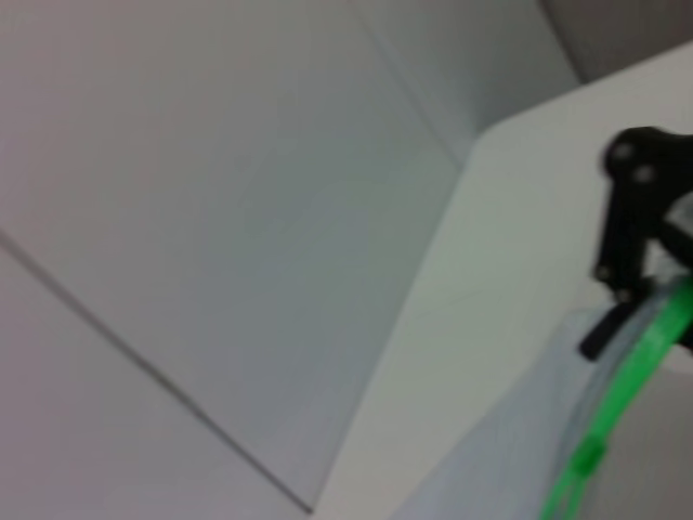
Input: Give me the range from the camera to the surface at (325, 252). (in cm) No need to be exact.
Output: Roughly 52 centimetres from the viewpoint.
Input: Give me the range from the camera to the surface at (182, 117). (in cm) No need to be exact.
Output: Roughly 46 centimetres from the viewpoint.
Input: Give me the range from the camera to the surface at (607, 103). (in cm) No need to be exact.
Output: Roughly 58 centimetres from the viewpoint.
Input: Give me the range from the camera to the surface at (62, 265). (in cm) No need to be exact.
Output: Roughly 39 centimetres from the viewpoint.
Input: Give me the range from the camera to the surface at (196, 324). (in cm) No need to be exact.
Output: Roughly 44 centimetres from the viewpoint.
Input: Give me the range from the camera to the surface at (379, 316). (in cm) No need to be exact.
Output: Roughly 55 centimetres from the viewpoint.
